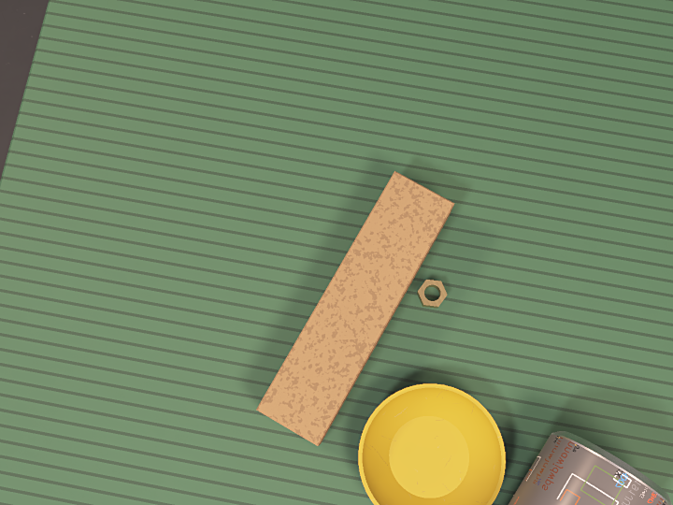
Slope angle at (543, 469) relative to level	68°
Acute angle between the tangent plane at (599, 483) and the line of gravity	73°
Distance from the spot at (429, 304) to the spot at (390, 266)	1.6 inches
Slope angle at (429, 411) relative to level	39°
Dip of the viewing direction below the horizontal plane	79°
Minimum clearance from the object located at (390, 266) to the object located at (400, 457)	0.7 inches
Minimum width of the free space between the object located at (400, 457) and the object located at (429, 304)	2.0 inches
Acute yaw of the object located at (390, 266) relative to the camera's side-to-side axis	60°
